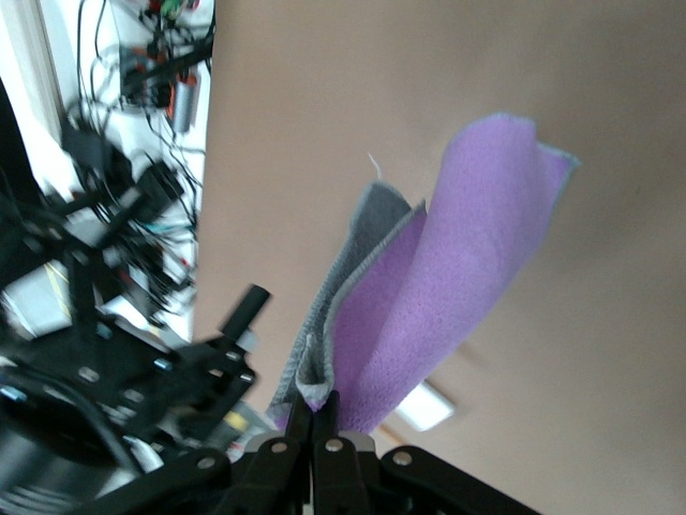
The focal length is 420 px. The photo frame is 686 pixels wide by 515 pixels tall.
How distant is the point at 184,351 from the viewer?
24.8cm

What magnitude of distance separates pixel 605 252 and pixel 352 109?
0.307 m

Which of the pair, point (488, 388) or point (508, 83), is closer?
point (508, 83)

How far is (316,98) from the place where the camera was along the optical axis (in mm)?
499

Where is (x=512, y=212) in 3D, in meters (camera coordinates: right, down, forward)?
(0.070, -0.019, 0.174)

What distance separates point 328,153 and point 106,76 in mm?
474

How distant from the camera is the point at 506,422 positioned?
60.7 centimetres

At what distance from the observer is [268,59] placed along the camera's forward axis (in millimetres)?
509

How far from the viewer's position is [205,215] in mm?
768

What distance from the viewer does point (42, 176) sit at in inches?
42.88

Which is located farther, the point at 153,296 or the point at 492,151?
the point at 153,296

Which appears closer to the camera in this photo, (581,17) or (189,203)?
(581,17)

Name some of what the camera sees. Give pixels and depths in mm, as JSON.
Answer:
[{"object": "towel", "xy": [450, 268], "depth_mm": 171}]

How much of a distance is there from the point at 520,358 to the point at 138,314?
1.019m

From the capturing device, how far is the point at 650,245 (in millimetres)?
378

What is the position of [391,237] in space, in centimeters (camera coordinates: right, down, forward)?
(2.0, -0.9, 18.2)

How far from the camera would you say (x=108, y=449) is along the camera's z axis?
22.9cm

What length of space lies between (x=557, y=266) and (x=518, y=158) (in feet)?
1.001
